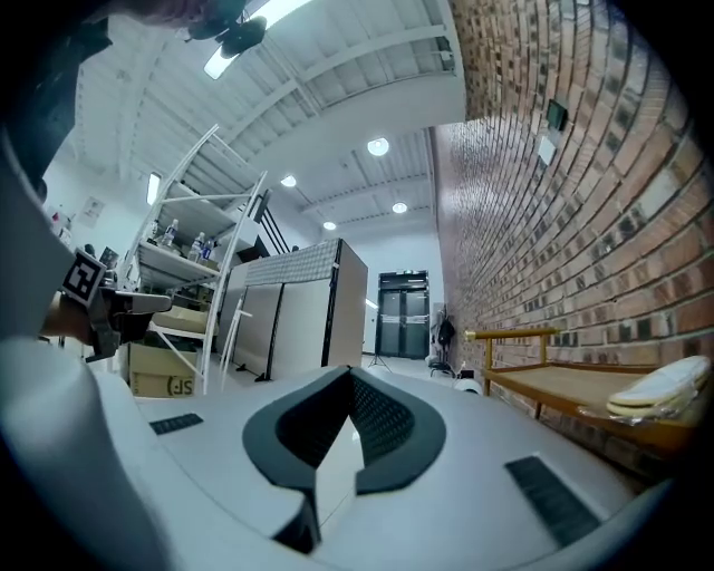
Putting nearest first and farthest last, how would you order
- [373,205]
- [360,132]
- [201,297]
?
1. [360,132]
2. [201,297]
3. [373,205]

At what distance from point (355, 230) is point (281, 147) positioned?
20.887ft

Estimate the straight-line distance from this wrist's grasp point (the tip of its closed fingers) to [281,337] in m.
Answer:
2.13

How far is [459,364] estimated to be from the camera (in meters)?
2.42

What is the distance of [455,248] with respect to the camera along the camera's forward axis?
2.76 m

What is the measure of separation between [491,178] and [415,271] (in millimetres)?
5320

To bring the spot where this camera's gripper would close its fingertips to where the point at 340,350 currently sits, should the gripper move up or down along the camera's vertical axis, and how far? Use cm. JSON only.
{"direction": "down", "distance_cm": 69.8}

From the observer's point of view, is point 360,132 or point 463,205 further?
point 463,205

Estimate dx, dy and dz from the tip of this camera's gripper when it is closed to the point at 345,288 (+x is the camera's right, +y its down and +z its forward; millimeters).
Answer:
(-57, 17, 1819)

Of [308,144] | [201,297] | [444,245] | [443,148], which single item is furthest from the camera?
[444,245]

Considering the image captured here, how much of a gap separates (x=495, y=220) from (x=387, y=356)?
5613mm

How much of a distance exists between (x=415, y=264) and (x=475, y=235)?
4692mm

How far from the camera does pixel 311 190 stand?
19.640 feet

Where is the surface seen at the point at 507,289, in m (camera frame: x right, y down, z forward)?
(1.071, 0.049, 0.909)

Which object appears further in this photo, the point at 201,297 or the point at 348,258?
the point at 201,297

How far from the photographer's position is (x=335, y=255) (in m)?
1.83

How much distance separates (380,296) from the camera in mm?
6417

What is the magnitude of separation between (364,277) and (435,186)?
4370mm

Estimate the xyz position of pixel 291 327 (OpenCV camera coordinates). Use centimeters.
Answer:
(-70.1, 53.6, 190.1)

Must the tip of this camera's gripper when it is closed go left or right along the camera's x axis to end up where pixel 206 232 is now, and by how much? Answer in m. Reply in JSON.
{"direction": "left", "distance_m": 1.295}

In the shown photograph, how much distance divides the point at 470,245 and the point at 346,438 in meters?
2.32

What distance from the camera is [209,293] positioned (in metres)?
3.49

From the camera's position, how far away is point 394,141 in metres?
3.85

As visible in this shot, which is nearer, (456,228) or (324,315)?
(324,315)

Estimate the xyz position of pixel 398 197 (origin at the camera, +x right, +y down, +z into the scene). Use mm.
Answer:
(1847, -3247, 5947)

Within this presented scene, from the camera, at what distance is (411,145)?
12.785 feet

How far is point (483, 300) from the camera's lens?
140.6 centimetres
